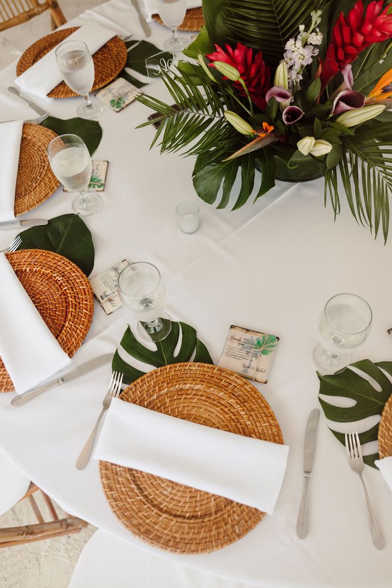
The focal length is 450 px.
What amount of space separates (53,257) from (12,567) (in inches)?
46.5

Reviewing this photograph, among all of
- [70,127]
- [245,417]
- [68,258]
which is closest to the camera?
[245,417]

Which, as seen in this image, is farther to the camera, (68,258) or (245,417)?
(68,258)

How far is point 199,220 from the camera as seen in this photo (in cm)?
101

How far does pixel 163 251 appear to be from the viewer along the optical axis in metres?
0.99

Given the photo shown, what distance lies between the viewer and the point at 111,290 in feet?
3.10

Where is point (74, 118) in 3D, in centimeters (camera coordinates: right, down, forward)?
(-33, -48, 123)

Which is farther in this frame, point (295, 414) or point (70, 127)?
point (70, 127)

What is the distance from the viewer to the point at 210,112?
1168 mm

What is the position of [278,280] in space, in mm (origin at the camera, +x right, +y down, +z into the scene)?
(169, -27, 923)

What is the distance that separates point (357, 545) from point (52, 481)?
1.61 ft

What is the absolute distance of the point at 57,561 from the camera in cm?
150

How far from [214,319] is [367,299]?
30 centimetres

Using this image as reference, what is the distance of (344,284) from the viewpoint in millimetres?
906

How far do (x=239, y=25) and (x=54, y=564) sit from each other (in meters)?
1.64

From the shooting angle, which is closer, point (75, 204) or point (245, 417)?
point (245, 417)

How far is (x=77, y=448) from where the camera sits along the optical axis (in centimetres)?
78

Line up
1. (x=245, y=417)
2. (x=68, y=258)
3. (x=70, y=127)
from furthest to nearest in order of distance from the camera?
(x=70, y=127) > (x=68, y=258) > (x=245, y=417)

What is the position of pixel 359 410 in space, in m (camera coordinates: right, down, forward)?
(0.28, 0.20, 0.76)

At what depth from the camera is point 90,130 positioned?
3.89 feet

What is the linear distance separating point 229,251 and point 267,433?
396mm

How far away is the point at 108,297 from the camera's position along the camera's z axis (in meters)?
0.94

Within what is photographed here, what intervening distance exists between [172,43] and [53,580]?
172cm
